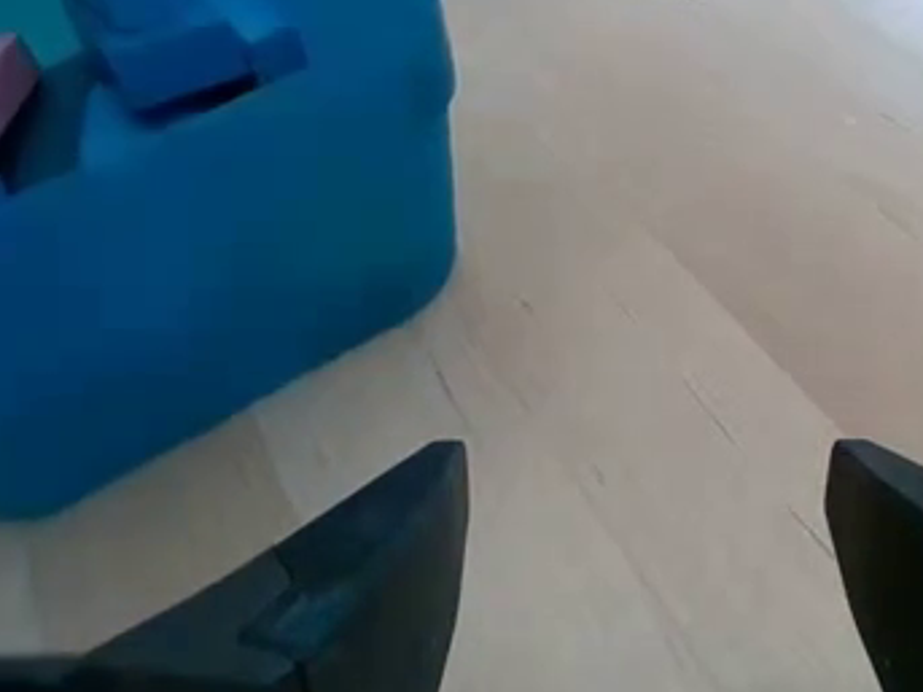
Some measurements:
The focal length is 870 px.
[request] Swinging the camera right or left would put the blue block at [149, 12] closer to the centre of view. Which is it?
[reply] left
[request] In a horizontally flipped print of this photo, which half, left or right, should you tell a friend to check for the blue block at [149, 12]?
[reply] right
